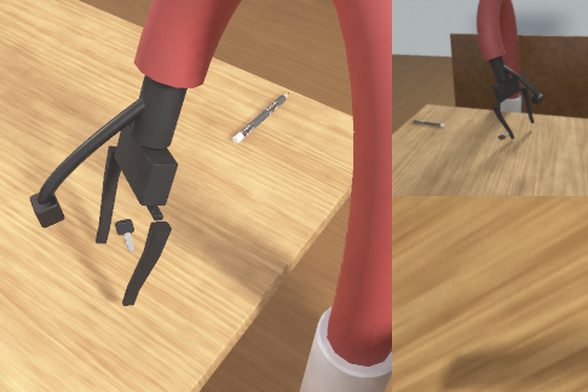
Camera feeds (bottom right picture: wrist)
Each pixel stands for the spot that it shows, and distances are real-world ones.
- point [469, 359] to point [465, 240] straight line: 5 cm.
- point [465, 240] distance from lens: 13 cm.
- depth reading for point [469, 359]: 13 cm.
- point [503, 341] distance from lens: 13 cm.
- viewer distance to point [535, 328]: 13 cm.
